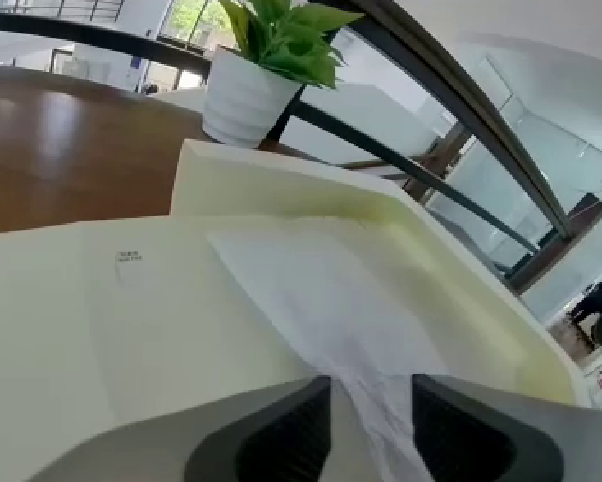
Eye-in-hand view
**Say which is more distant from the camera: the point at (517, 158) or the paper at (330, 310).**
point at (517, 158)

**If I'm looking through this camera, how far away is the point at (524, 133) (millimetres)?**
2606

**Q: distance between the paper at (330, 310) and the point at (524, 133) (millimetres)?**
4401

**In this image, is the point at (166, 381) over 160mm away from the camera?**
Nope

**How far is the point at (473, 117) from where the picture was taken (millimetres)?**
429

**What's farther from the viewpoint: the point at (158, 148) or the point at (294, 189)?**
point at (158, 148)

